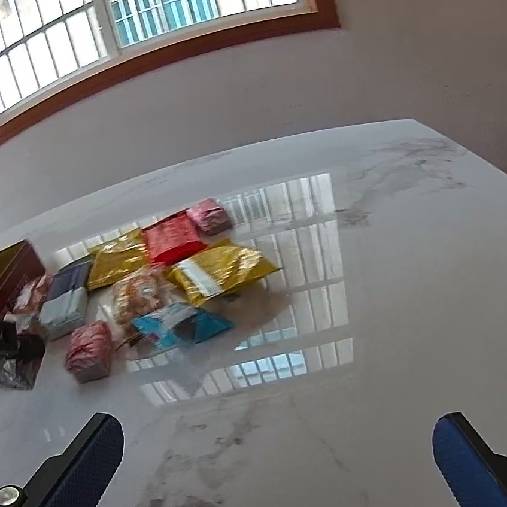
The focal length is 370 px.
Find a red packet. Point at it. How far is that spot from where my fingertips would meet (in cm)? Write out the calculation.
Where the fingertips would meet: at (280, 410), depth ~ 12.9 cm
Red packet: at (171, 240), depth ~ 35.9 cm
Forward = object depth - fingertip depth = 35.9 - 12.9 = 23.0 cm
Right of the fingertips ~ -10.9 cm
Down from the fingertips ~ -10.5 cm
Total distance = sqrt(forward**2 + right**2 + down**2) = sqrt(23.0**2 + (-10.9)**2 + (-10.5)**2) = 27.5 cm
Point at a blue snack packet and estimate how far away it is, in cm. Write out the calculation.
Pixel: (178, 324)
Edges: (174, 303), (190, 344)
Size in pixels = sqrt((190 - 174)**2 + (344 - 303)**2) = 44 px
Real size ~ 3.0 cm
Depth = focal length * real size / size in pixels = 370 * 3.0 / 44 = 25.2 cm
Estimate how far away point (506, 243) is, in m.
0.265
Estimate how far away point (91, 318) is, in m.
0.307
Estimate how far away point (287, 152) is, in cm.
55.4
